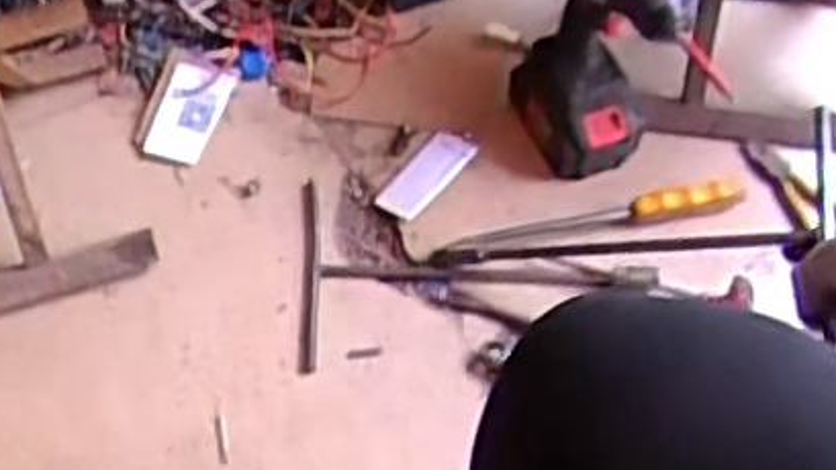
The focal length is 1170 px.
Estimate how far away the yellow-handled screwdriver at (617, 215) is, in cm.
100.2
